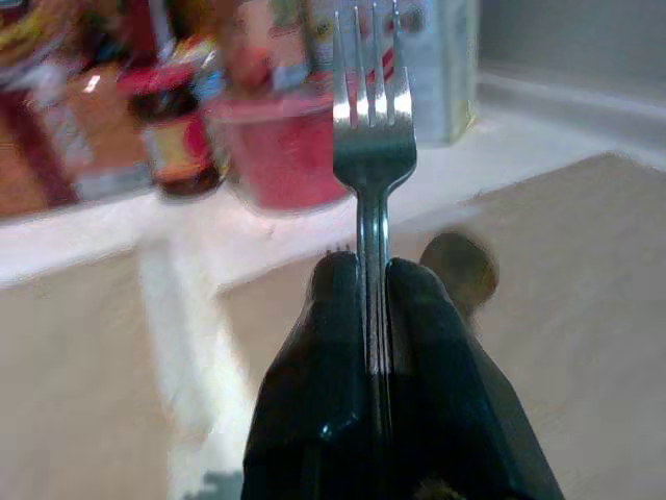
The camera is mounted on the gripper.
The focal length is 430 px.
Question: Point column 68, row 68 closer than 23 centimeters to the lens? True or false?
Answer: False.

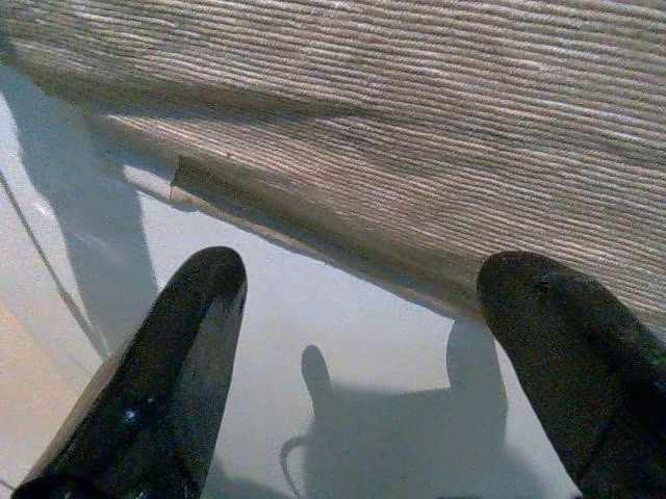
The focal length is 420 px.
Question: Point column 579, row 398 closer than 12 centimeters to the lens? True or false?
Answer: True.

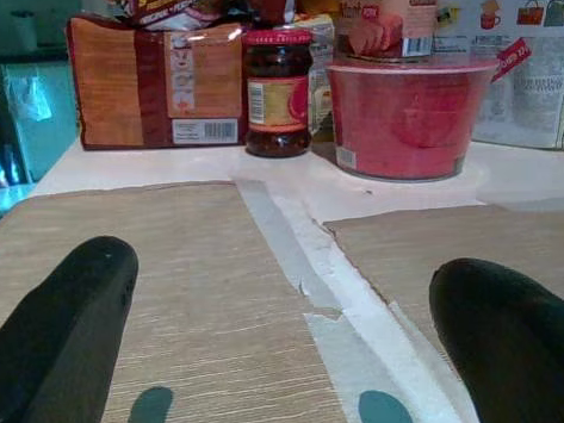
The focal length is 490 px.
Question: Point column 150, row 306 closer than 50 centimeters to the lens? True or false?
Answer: True.

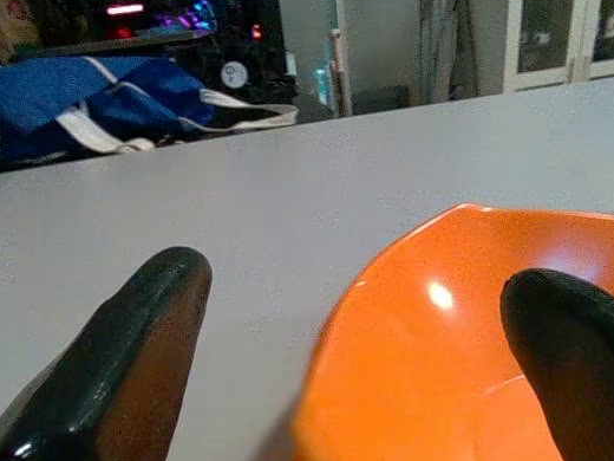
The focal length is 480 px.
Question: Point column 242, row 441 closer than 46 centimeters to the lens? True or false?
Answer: True.

